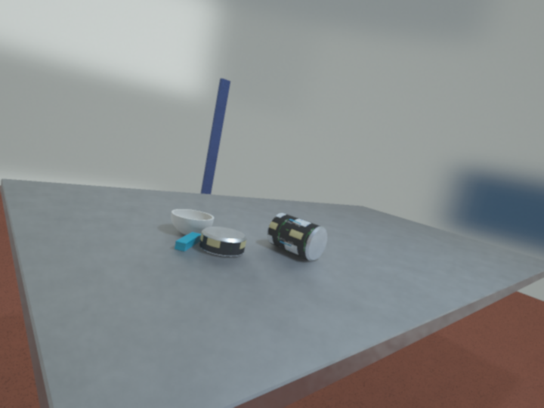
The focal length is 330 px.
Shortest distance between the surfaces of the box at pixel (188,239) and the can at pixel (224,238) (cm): 0.8
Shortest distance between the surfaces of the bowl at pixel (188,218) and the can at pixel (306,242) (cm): 11.6
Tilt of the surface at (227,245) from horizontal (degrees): 89
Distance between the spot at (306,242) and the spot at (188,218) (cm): 23.5
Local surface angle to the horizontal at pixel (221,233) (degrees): 1
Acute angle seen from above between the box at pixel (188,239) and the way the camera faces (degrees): 7
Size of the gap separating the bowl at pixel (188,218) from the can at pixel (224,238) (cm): 2.0
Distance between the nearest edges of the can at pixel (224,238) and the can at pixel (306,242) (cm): 7.2
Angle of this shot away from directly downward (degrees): 81
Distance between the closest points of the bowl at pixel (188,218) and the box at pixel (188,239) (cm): 0.6
